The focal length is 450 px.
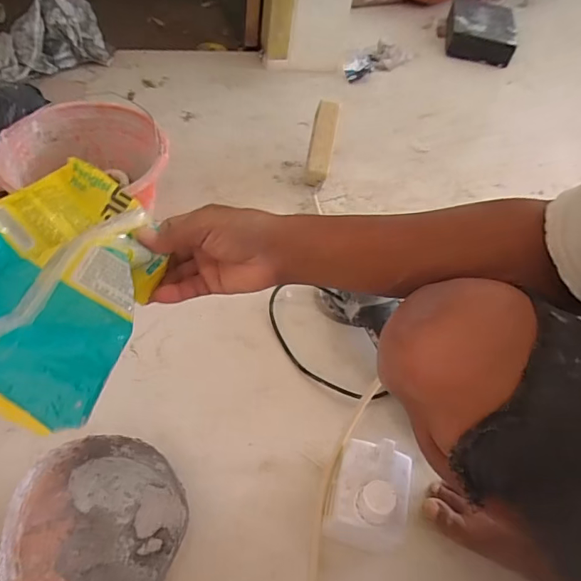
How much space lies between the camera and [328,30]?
1.308 meters

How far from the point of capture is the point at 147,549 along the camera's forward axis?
48.4 centimetres

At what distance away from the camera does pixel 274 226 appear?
1.231 ft

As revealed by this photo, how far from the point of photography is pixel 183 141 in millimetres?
1004

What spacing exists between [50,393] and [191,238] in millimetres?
156

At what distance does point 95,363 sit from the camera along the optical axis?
323mm

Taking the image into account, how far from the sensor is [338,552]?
1.745 ft

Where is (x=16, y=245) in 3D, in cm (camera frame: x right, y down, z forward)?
(-21.0, -3.4, 33.3)

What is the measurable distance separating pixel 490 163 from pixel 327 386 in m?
0.750

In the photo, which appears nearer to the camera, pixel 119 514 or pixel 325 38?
pixel 119 514

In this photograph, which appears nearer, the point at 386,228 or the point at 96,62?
the point at 386,228

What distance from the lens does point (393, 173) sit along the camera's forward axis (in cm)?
104.0

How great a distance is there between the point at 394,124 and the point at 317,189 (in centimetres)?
36.8

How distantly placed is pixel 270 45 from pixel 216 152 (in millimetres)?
463

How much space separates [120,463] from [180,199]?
50.9 cm

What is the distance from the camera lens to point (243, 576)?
507 mm

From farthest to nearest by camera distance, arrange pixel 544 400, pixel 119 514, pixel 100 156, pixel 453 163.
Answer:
pixel 453 163
pixel 100 156
pixel 119 514
pixel 544 400

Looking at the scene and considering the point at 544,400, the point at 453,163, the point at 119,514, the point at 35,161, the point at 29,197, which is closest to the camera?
the point at 544,400

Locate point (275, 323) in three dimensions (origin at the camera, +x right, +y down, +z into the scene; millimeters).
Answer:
(-26, 53, 715)

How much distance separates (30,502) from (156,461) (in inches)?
5.67

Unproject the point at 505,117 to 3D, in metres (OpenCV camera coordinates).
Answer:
(0.569, -0.460, 1.253)

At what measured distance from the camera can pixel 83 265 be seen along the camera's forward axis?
0.332 m

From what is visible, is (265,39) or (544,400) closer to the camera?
(544,400)
